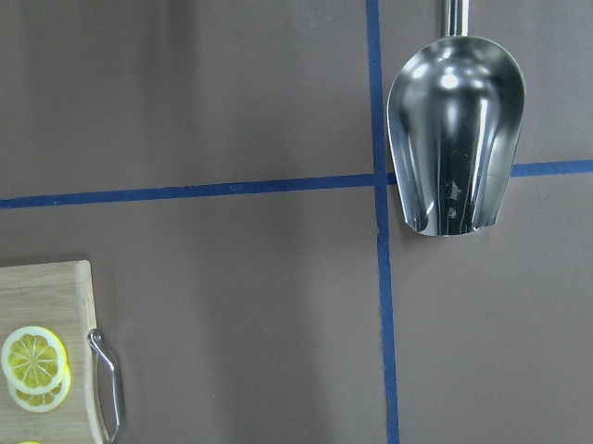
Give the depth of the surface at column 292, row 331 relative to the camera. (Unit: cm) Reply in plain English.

The surface at column 292, row 331 lies at roughly 36.7 cm from the camera.

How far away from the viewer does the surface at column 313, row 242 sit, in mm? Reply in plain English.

The z-distance from the camera to the surface at column 313, row 242 is 363 mm.

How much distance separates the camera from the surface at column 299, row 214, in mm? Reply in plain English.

The surface at column 299, row 214 sits 364 mm from the camera.

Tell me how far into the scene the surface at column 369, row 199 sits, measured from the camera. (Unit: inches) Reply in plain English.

From where the picture was taken, the surface at column 369, row 199 is about 14.1 in away.

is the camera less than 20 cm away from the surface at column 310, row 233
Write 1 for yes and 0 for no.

0

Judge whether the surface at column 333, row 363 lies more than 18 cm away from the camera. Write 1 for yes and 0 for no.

1

